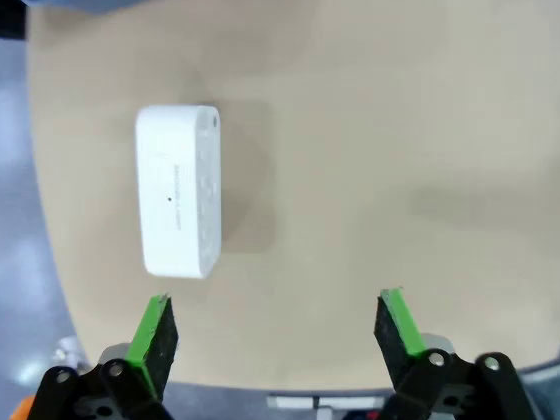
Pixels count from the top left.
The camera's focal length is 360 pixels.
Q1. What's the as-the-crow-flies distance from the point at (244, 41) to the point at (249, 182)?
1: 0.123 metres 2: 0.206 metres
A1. 1

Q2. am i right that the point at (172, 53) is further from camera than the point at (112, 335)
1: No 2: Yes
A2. 1

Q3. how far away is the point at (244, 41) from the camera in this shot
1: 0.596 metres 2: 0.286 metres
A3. 2

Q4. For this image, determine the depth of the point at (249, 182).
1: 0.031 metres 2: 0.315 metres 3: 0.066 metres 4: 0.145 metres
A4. 2

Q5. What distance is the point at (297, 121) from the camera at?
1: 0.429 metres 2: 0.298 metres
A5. 2

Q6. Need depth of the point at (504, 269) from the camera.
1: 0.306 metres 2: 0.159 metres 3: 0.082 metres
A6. 1

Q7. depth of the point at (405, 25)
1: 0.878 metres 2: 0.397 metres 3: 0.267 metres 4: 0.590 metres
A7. 3

